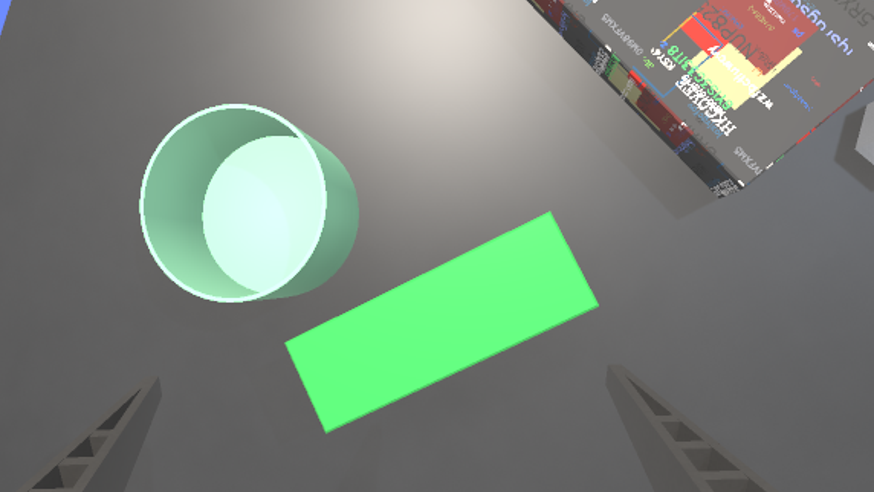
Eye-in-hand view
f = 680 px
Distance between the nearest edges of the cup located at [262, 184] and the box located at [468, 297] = 2.1cm
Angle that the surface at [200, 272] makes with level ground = 90°
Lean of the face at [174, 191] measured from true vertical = 0°
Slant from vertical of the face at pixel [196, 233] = 1°
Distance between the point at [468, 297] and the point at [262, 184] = 13.3cm
